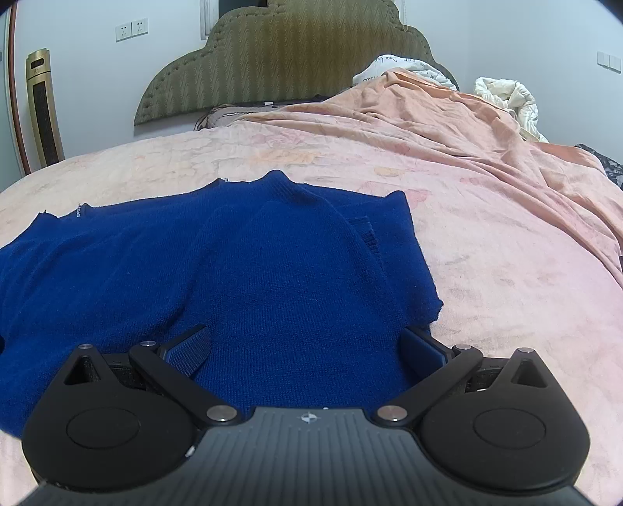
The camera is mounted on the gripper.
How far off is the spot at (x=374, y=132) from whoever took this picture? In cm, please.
43.6 centimeters

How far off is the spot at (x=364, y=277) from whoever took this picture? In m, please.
0.166 meters

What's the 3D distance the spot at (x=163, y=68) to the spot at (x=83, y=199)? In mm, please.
1156 millimeters

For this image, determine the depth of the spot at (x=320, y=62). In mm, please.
1280 millimeters

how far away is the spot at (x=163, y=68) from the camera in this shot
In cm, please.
103.1 centimeters

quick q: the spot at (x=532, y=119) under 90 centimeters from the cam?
yes

